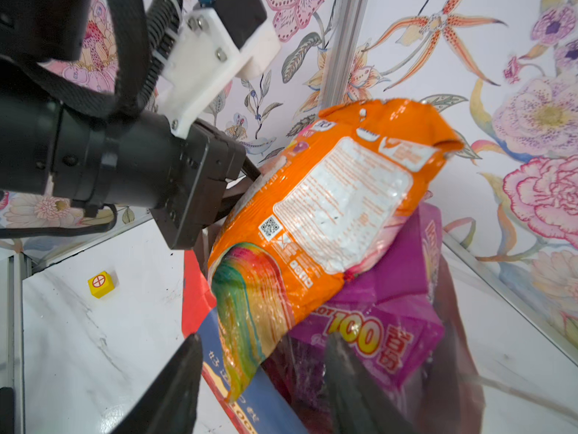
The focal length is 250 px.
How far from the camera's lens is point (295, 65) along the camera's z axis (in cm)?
50.4

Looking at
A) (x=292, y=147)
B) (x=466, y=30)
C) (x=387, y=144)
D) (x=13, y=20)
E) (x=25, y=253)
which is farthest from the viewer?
(x=25, y=253)

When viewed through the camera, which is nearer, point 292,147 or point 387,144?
point 387,144

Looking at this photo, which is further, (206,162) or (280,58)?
(280,58)

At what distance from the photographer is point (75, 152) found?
0.099 meters

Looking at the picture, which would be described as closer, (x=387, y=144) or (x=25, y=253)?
(x=387, y=144)

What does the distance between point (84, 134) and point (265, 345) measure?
0.121 meters

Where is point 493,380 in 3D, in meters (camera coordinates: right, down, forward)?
(0.289, 0.217, 0.398)

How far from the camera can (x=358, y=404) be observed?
0.070 meters

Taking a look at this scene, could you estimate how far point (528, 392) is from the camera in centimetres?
39.5

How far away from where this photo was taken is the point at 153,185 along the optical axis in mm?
128

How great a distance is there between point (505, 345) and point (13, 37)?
59.4 cm

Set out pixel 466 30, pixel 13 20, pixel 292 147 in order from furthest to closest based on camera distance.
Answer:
pixel 466 30 → pixel 292 147 → pixel 13 20

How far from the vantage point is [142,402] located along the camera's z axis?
0.061 metres

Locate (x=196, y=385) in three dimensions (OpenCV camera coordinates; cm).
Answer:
(-3.4, 5.6, 8.7)

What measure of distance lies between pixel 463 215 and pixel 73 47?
0.594m

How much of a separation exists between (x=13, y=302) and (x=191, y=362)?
1.745ft

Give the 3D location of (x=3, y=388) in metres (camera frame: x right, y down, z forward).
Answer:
(-0.399, 0.224, 0.311)

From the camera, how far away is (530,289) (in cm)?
47.6

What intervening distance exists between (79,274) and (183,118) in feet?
1.488

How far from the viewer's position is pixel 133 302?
0.398m

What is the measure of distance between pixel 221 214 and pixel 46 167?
93 mm

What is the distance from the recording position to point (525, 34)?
344mm
